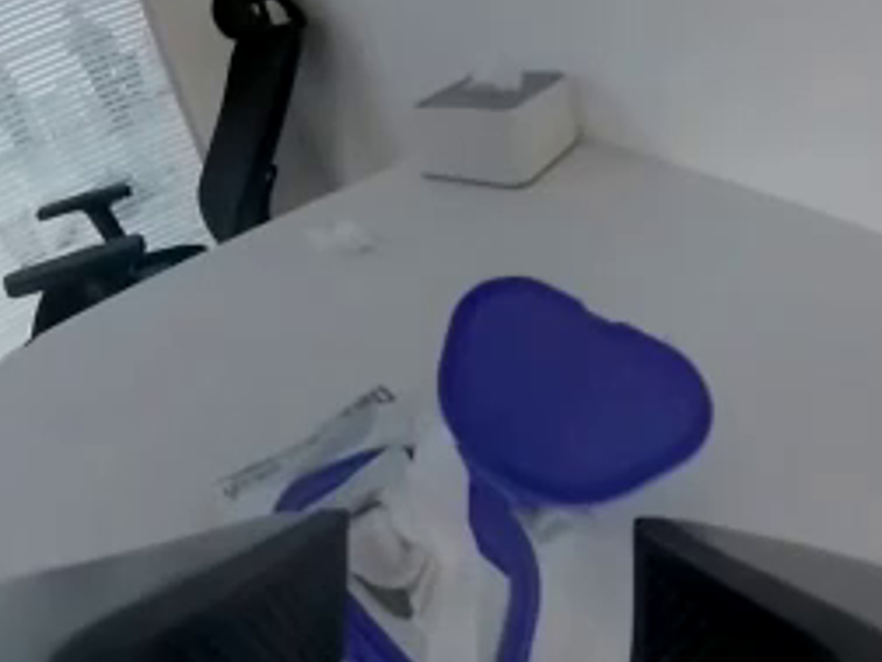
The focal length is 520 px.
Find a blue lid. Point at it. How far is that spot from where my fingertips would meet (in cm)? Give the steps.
Where the fingertips would meet: pixel (454, 505), depth ≈ 10.7 cm
Blue lid: pixel (565, 404), depth ≈ 18.2 cm
Ahead = object depth - fingertip depth = 18.2 - 10.7 = 7.5 cm
Right of the fingertips ≈ 3.5 cm
Down from the fingertips ≈ -0.1 cm
Distance = √(ahead² + right² + down²) = √(7.5² + 3.5² + (-0.1)²) = 8.3 cm
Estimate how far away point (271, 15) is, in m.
0.97
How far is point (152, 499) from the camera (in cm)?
22.9
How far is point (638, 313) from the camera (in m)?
0.30
